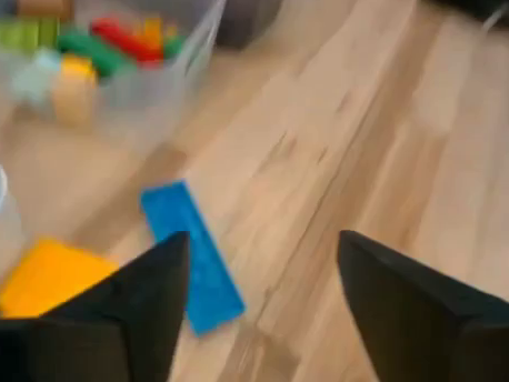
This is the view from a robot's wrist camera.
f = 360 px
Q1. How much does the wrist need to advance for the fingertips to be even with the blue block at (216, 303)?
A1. About 79 millimetres

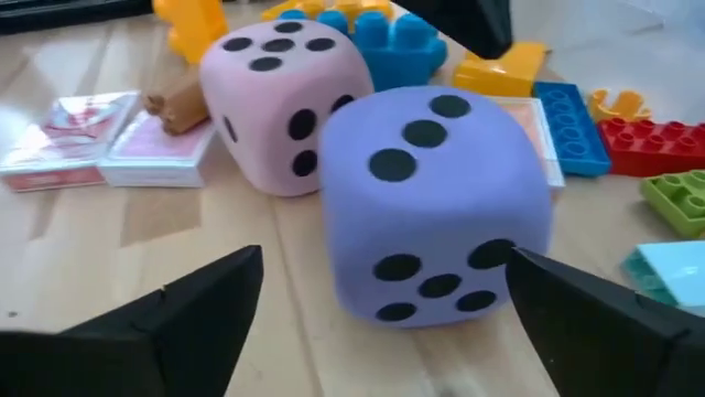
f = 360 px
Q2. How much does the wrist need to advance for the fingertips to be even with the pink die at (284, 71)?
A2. About 90 millimetres

